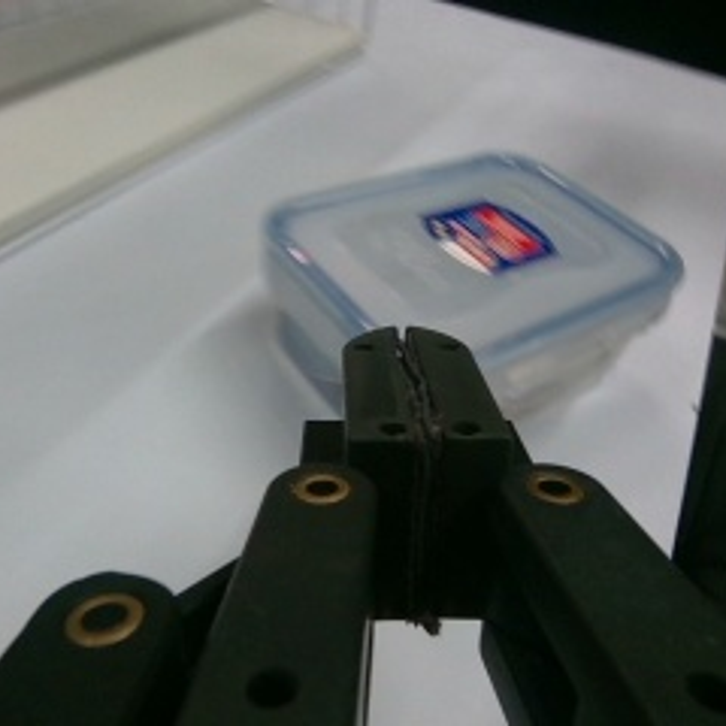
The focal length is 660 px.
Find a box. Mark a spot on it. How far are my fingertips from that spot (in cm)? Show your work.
Where the fingertips would meet: pixel (394, 407), depth ≈ 11.4 cm
Box: pixel (470, 249), depth ≈ 21.2 cm
Ahead = object depth - fingertip depth = 21.2 - 11.4 = 9.8 cm
Right of the fingertips ≈ 3.3 cm
Down from the fingertips ≈ -4.4 cm
Total distance = sqrt(ahead^2 + right^2 + down^2) = sqrt(9.8^2 + 3.3^2 + (-4.4)^2) = 11.2 cm
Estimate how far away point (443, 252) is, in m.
0.21
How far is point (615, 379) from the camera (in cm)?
24.8
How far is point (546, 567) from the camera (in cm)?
6.0
